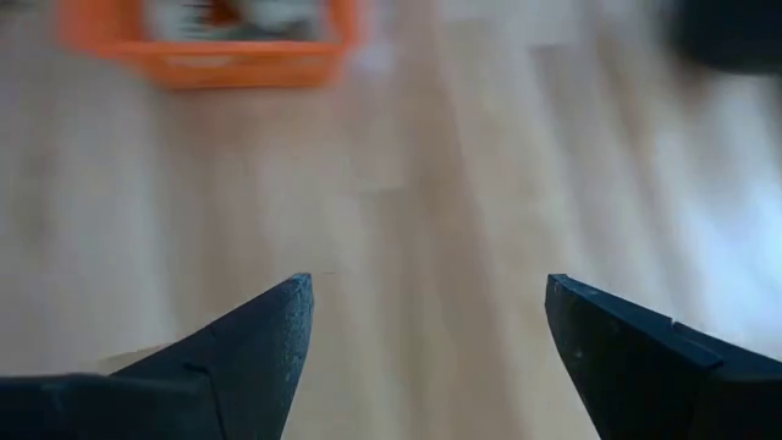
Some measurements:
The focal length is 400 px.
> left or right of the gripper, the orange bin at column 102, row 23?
I'm going with left.
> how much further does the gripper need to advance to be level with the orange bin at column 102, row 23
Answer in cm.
Roughly 8.4 cm ahead of the tips.
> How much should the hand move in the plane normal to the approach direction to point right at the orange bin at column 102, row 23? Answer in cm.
Go 13.2 cm left and 7.5 cm up.
